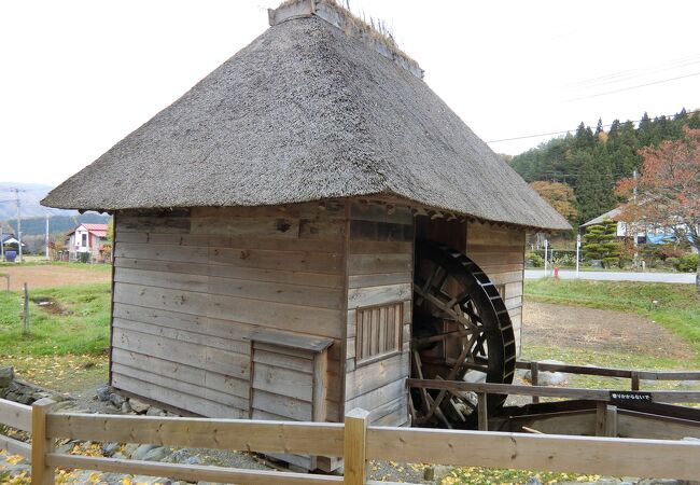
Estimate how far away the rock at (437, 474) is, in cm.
490.2
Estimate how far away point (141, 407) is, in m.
6.47
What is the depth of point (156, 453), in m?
4.92
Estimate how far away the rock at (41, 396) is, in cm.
691.0
